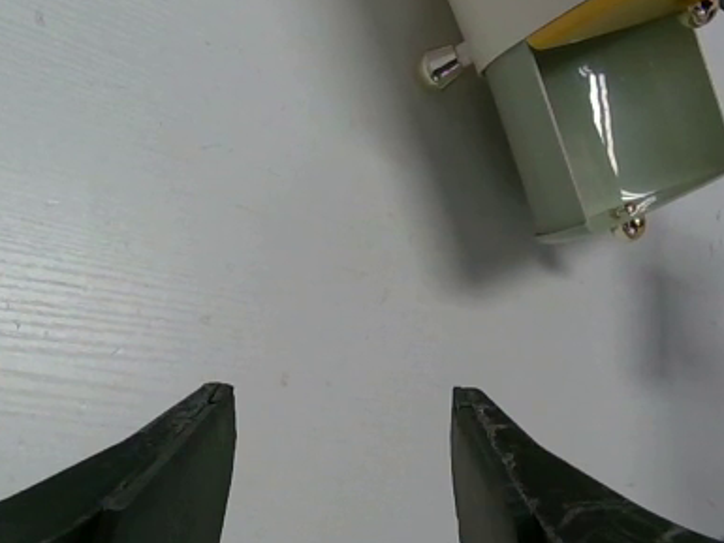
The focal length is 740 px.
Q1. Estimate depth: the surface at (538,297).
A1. 49.3cm

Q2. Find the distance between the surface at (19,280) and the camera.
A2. 28.8cm

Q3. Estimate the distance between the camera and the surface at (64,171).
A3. 30.9cm

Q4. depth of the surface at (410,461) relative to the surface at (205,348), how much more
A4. 6.1cm

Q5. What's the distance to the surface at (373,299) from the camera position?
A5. 40.1cm

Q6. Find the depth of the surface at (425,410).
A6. 40.8cm

